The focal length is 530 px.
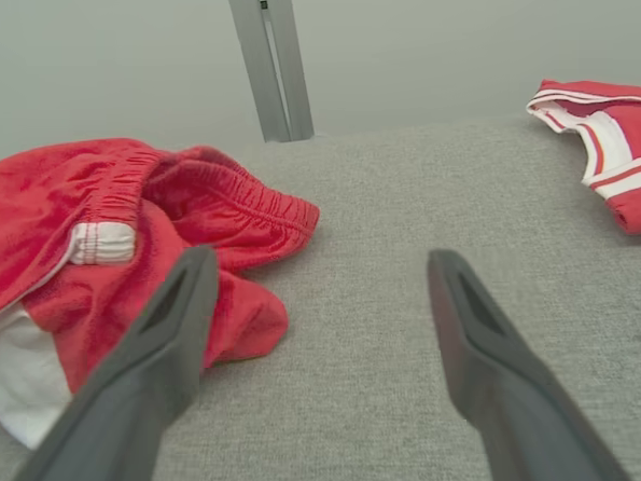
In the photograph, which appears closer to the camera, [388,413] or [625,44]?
[388,413]

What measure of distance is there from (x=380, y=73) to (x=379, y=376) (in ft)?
1.85

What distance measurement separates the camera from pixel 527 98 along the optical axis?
717mm

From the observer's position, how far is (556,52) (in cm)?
68.0

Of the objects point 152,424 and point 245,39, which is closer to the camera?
point 152,424

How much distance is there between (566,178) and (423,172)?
0.09 meters

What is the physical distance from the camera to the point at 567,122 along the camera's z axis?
0.38 meters

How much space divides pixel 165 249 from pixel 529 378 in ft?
0.55

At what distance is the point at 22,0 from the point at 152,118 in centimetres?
22.7

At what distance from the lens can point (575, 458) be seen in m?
0.07

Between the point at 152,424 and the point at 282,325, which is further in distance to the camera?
the point at 282,325

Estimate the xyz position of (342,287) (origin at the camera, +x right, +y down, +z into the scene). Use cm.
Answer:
(1.0, 2.4, 27.1)

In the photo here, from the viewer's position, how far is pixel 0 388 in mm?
208

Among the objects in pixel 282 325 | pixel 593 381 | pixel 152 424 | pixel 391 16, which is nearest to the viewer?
pixel 152 424

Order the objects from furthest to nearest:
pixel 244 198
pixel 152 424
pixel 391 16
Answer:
pixel 391 16
pixel 244 198
pixel 152 424

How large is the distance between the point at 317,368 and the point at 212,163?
0.409 feet

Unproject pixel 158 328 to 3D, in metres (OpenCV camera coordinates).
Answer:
(-0.026, 0.014, 0.086)

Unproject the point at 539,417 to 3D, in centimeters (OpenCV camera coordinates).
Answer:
(2.9, 2.4, 7.3)

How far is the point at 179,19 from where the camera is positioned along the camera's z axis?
2.249 ft

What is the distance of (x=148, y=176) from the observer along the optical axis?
0.781 feet

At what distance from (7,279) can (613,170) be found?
287 millimetres

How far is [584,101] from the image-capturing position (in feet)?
1.23

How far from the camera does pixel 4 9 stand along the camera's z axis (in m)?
0.69
